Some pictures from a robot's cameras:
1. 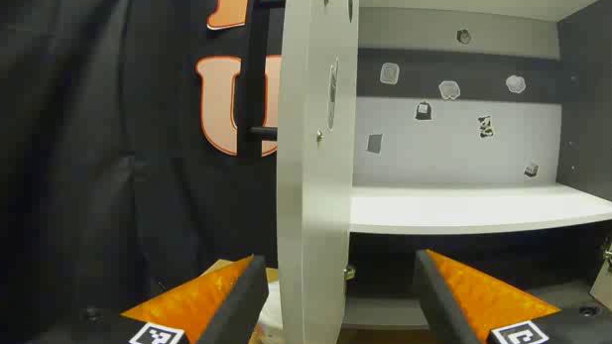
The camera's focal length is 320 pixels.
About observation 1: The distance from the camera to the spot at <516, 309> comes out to 9.0 centimetres.
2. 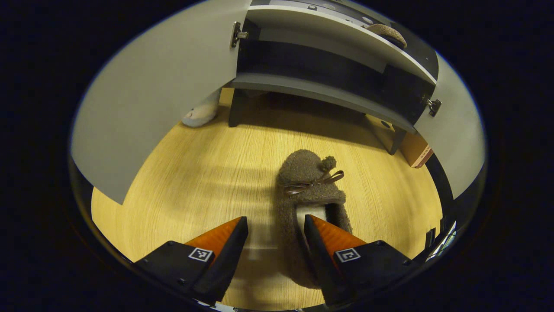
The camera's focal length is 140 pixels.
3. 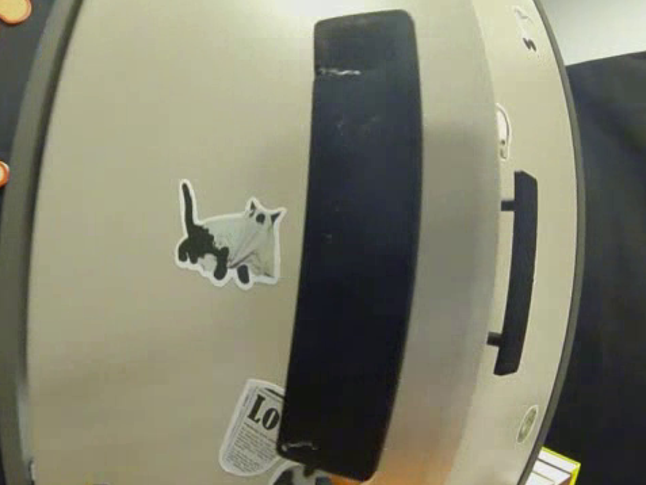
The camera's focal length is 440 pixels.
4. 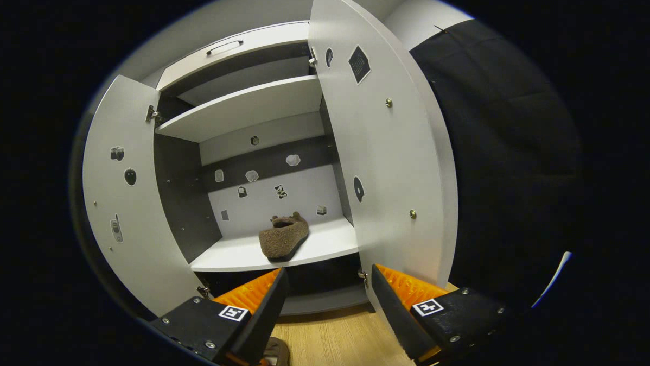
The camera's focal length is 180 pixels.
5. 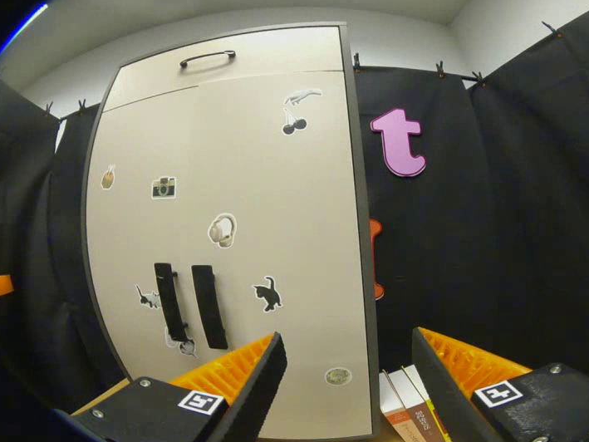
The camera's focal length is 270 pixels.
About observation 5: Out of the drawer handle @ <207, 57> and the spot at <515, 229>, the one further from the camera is the spot at <515, 229>.
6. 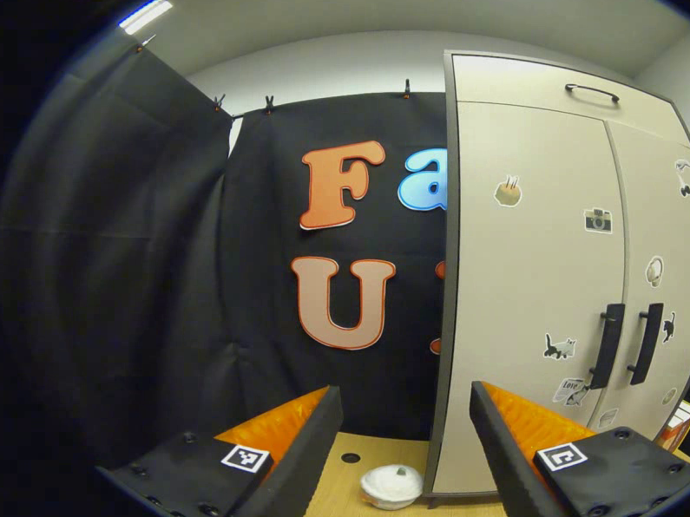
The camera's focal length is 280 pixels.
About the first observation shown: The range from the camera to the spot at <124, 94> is 89.8 centimetres.
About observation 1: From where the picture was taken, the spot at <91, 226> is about 81.1 centimetres away.
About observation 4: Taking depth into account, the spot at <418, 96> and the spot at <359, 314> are 68.7 centimetres apart.
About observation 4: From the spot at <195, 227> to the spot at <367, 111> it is 64.5 centimetres.
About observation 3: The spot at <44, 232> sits 22.1 centimetres from the camera.
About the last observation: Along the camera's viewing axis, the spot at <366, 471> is 59.8 centimetres out.
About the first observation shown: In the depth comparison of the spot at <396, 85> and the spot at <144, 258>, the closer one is the spot at <396, 85>.
